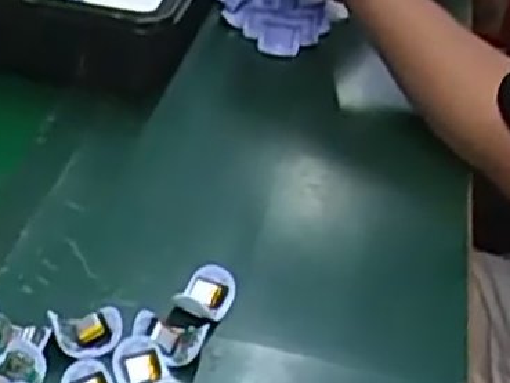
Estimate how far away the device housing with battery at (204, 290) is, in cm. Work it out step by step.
Endpoints: (221, 266), (195, 317)
Real size: about 3.6 cm
Size in pixels = sqrt((221 - 195)^2 + (317 - 266)^2) = 57 px
Focal length: about 910 px
Depth = focal length * real size / size in pixels = 910 * 3.6 / 57 = 57.5 cm
